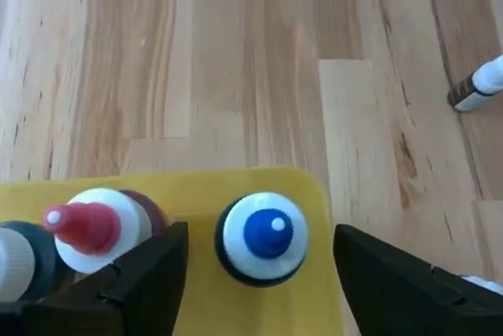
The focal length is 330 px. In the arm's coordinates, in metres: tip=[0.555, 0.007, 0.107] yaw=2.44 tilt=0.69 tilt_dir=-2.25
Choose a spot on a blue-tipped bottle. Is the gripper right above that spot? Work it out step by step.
Blue-tipped bottle: at (264, 236)
Where the gripper would land: (268, 241)
Error right in the picture ≈ -0.002 m
Error up in the picture ≈ -0.003 m
Picture right, in the arm's axes = (cos(yaw), sin(yaw)) = (cos(2.44), sin(2.44)) = (-0.764, 0.645)
Picture up, in the arm's axes = (-sin(yaw), cos(yaw)) = (-0.645, -0.764)
Move = error right * picture right + error up * picture up = -0.002 * (-0.764, 0.645) + (-0.003) * (-0.645, -0.764) = (0.003, 0.001) m
Goal = tip + move = (0.555, 0.007) + (0.003, 0.001) = (0.558, 0.008) m
Distance to move = sqrt(0.003^2 + 0.001^2) = 0.003 m
Lined up (within 0.02 m)? 0.003 < 0.02, so yes
